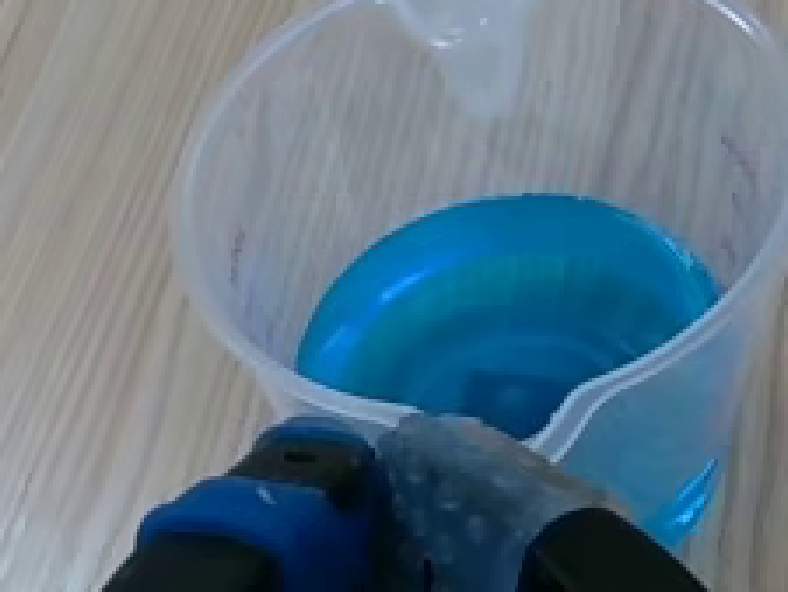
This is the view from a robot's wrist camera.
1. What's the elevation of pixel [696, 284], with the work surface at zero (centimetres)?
2.9 centimeters
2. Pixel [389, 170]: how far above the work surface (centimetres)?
5.3 centimeters
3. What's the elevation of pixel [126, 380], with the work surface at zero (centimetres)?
0.0 centimeters
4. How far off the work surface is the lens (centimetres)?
23.8 centimeters
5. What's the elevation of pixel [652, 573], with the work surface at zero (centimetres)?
15.0 centimeters
